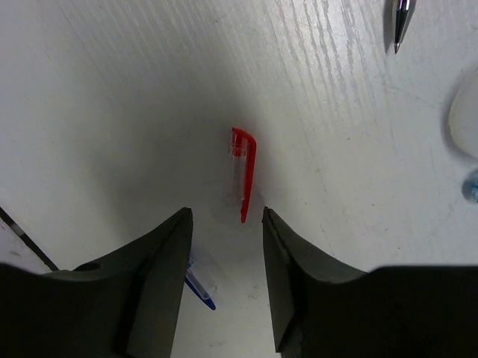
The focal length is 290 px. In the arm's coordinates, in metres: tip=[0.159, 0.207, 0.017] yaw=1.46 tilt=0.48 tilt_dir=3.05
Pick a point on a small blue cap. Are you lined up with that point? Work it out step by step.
Small blue cap: pixel (200, 287)
Where the gripper would land: (227, 207)
Gap right in the image ≈ -0.018 m
Gap up in the image ≈ -0.057 m
Image right, in the arm's axes = (cos(yaw), sin(yaw)) = (cos(1.46), sin(1.46)) = (0.111, 0.994)
Image up, in the arm's axes = (-sin(yaw), cos(yaw)) = (-0.994, 0.111)
Move = gap right * image right + gap up * image up = -0.018 * (0.111, 0.994) + (-0.057) * (-0.994, 0.111) = (0.055, -0.024) m
Target = tip + move = (0.159, 0.207) + (0.055, -0.024) = (0.214, 0.183) m
Length of the move = sqrt(0.055^2 + (-0.024)^2) = 0.060 m
Lined up (within 0.02 m)? 0.060 >= 0.02, so no
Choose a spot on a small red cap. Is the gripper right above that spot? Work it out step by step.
Small red cap: pixel (249, 171)
Where the gripper would land: (227, 207)
Gap right in the image ≈ 0.011 m
Gap up in the image ≈ 0.022 m
Image right, in the arm's axes = (cos(yaw), sin(yaw)) = (cos(1.46), sin(1.46)) = (0.111, 0.994)
Image up, in the arm's axes = (-sin(yaw), cos(yaw)) = (-0.994, 0.111)
Move = gap right * image right + gap up * image up = 0.011 * (0.111, 0.994) + 0.022 * (-0.994, 0.111) = (-0.021, 0.013) m
Target = tip + move = (0.159, 0.207) + (-0.021, 0.013) = (0.138, 0.220) m
Length of the move = sqrt((-0.021)^2 + 0.013^2) = 0.025 m
Lined up (within 0.02 m)? 0.025 >= 0.02, so no
